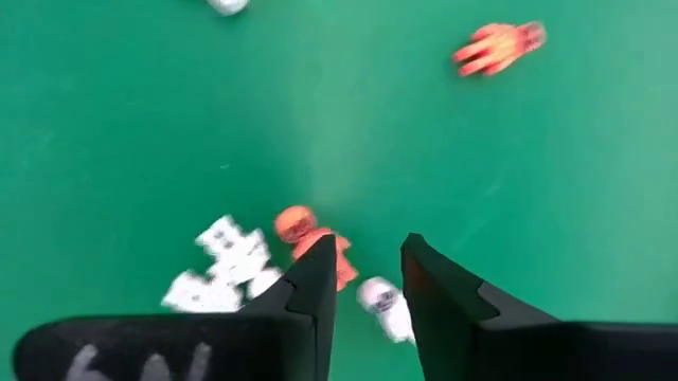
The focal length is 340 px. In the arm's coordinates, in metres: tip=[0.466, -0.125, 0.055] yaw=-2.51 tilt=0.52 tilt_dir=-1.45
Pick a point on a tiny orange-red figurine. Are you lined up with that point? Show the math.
Tiny orange-red figurine: pixel (302, 230)
Where the gripper would land: (343, 243)
Offset right in the picture ≈ -0.018 m
Offset up in the picture ≈ 0.004 m
Picture right, in the arm's axes = (cos(yaw), sin(yaw)) = (cos(-2.51), sin(-2.51)) = (-0.807, -0.590)
Picture up, in the arm's axes = (-sin(yaw), cos(yaw)) = (0.590, -0.807)
Move = offset right × picture right + offset up × picture up = -0.018 × (-0.807, -0.590) + 0.004 × (0.590, -0.807) = (0.017, 0.007) m
Goal = tip + move = (0.466, -0.125) + (0.017, 0.007) = (0.483, -0.118) m
Length of the move = √(0.017² + 0.007²) = 0.018 m
Lined up (within 0.02 m)? 0.018 < 0.02, so yes
